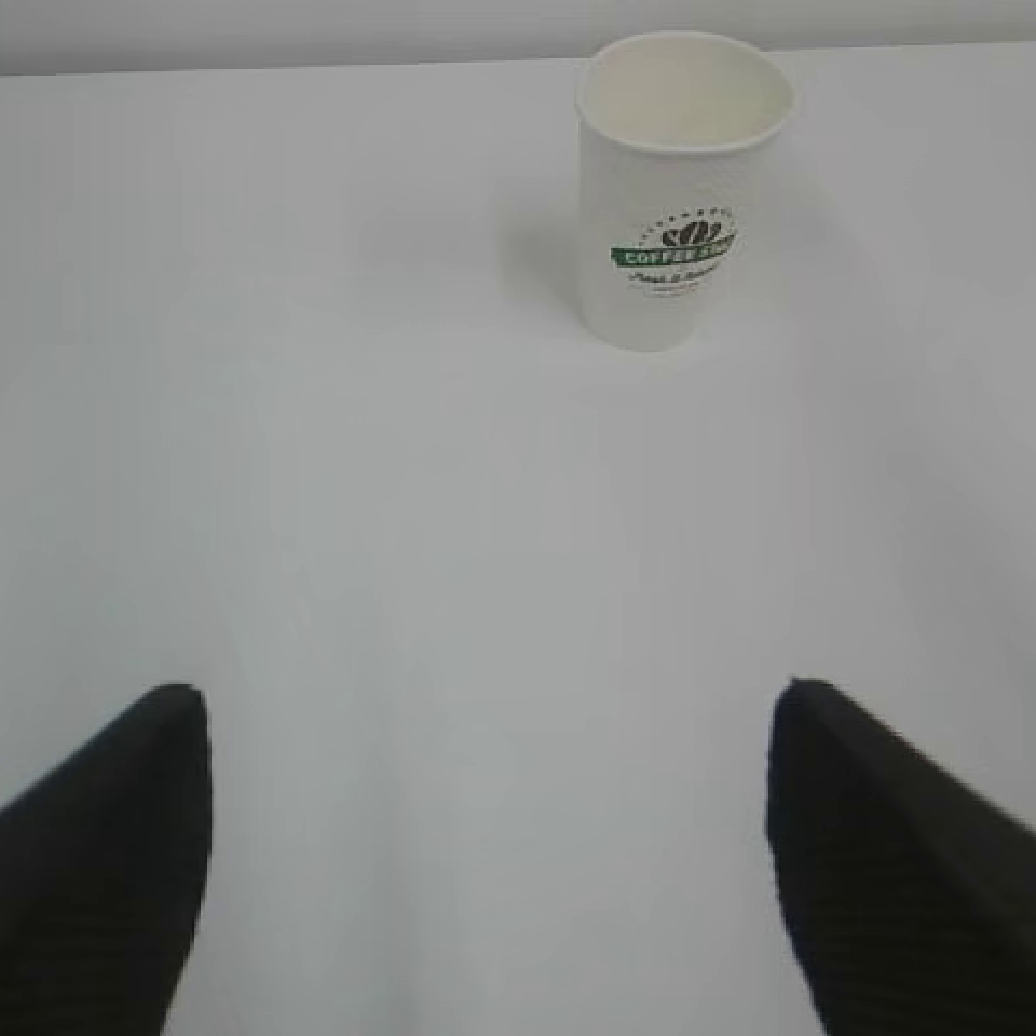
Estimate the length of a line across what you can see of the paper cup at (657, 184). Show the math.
Physical span ≈ 7.5 cm
Endpoints: (581, 155), (746, 219)
Span in the image = sqrt((746 - 581)^2 + (219 - 155)^2) = 177 px
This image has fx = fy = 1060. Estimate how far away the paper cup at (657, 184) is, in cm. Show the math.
Depth = focal length * physical span / span in the image = 1060 * 7.5 / 177 = 44.9 cm
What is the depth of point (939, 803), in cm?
8.8
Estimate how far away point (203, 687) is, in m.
0.384
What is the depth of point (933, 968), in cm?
8.0
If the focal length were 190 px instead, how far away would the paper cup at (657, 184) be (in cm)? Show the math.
Depth = focal length * physical span / span in the image = 190 * 7.5 / 177 = 8.1 cm
